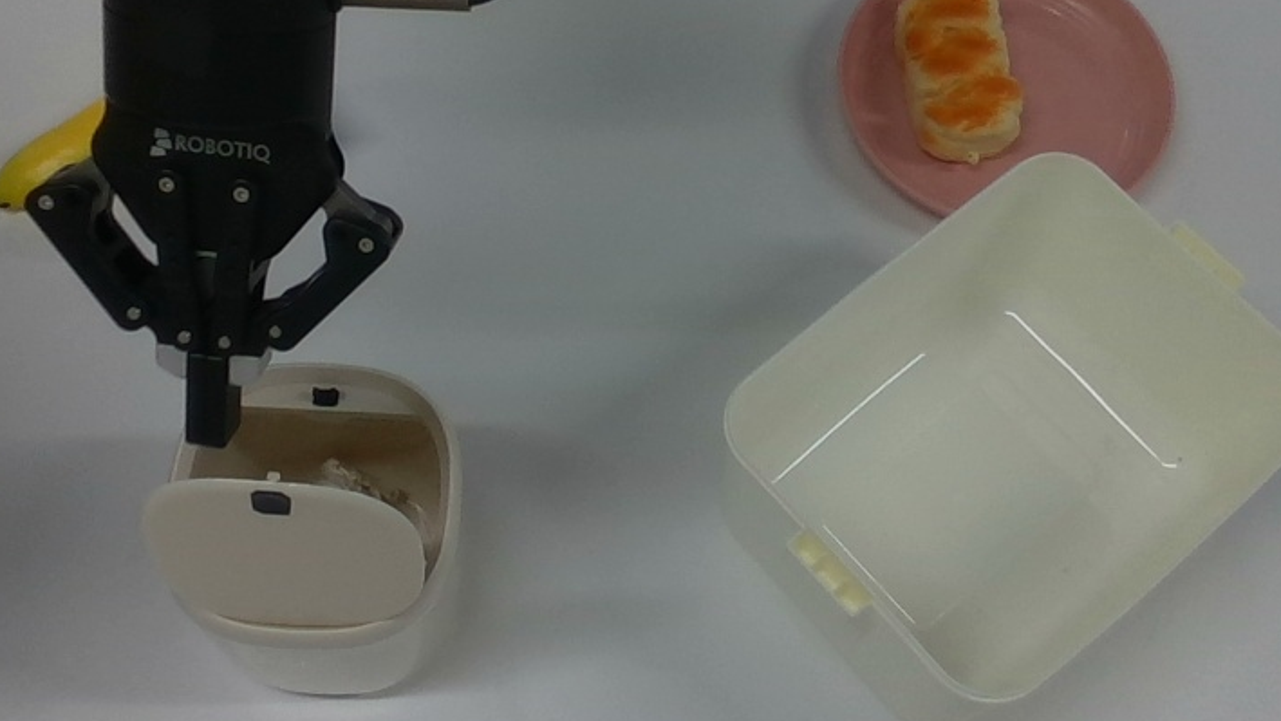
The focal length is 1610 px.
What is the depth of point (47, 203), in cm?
54.9
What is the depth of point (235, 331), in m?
0.562
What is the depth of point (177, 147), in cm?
53.9
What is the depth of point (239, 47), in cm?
50.1
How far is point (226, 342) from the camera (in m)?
0.564
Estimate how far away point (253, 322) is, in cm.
56.6
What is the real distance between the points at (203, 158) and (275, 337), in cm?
6.7
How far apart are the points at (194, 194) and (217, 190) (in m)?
0.009
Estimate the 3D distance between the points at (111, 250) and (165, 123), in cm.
7.0
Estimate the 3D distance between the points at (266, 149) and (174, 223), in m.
0.041
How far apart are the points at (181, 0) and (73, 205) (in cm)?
9.8
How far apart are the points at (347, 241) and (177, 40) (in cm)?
9.1
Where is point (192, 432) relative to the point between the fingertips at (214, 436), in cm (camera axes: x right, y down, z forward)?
-0.5, -0.2, -1.2
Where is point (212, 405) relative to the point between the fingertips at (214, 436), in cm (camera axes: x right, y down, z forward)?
0.3, -1.2, -1.7
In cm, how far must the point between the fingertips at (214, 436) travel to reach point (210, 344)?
3.8
